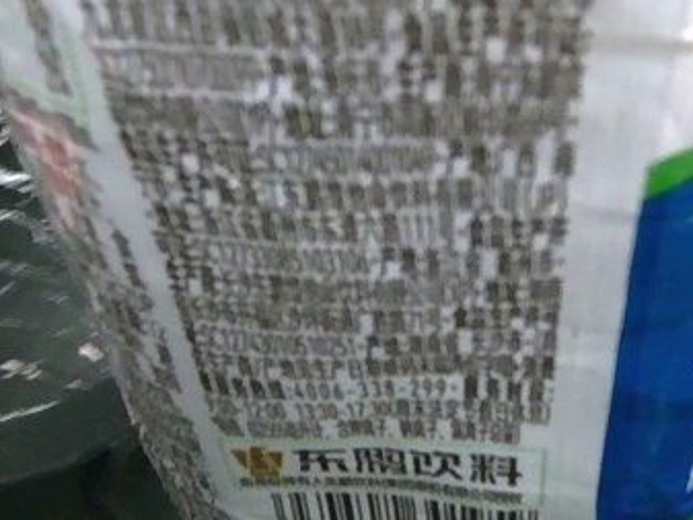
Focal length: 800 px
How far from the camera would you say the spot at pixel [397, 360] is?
2.8 inches
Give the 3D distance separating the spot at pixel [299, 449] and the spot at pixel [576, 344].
1.1 inches
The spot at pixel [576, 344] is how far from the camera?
2.6 inches
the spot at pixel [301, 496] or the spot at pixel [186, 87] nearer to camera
The spot at pixel [186, 87]
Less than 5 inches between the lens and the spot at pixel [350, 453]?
Yes
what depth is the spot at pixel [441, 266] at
2.5 inches
